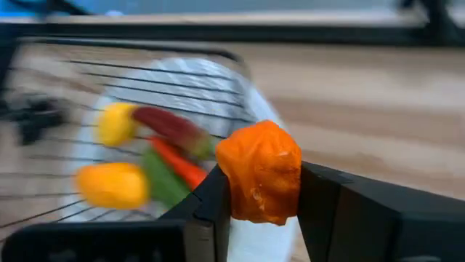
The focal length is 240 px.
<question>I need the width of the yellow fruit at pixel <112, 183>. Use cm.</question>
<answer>I'd put it at 5.6 centimetres.</answer>
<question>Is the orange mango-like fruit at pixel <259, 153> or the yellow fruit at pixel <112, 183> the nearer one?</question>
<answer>The orange mango-like fruit is in front.</answer>
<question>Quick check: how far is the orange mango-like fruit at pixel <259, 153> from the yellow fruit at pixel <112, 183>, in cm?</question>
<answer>That's roughly 26.2 centimetres.</answer>
